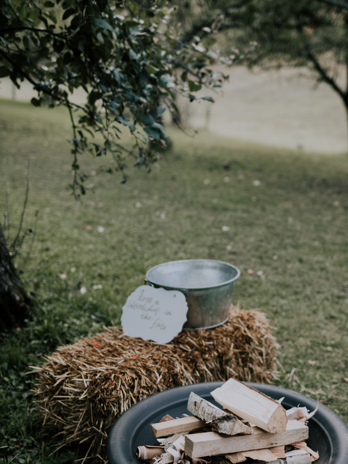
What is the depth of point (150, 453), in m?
1.985
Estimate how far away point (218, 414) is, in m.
1.953
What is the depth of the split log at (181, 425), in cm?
206.4
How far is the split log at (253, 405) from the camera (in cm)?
207.0
